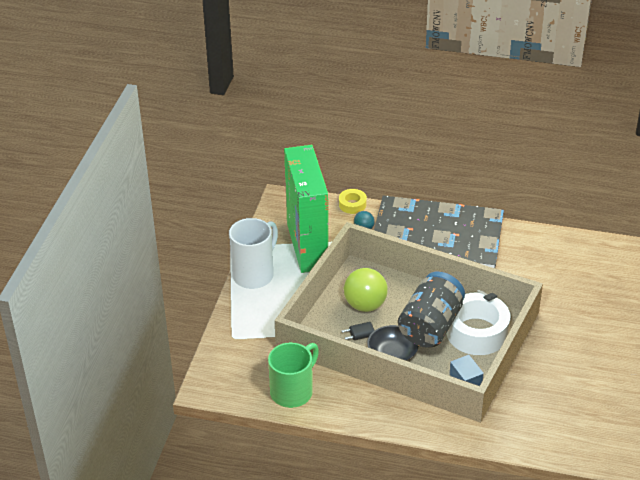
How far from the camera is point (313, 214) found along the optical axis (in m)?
2.48

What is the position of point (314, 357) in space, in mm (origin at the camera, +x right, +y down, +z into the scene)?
(-10, 209, 2354)

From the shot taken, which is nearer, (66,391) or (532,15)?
(66,391)

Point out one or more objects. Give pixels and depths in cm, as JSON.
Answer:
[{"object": "bowl", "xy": [392, 342], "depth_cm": 242.0}]

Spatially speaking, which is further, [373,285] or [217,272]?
[217,272]

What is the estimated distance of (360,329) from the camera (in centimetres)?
242.6

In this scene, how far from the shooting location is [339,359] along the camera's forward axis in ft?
7.72

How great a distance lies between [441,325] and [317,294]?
294mm

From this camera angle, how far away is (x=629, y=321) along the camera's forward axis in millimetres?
2464

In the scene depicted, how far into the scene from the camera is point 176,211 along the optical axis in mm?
3974

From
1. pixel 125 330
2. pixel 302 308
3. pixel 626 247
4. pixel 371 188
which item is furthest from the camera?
pixel 371 188

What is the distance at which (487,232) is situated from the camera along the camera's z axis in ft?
8.61

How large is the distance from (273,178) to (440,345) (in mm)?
1750

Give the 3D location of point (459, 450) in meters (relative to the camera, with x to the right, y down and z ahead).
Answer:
(0.236, 0.356, 2.240)

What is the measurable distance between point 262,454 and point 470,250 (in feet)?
3.15

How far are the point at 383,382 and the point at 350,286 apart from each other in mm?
205

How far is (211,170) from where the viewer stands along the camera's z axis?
4120 millimetres

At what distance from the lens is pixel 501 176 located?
4.08 meters
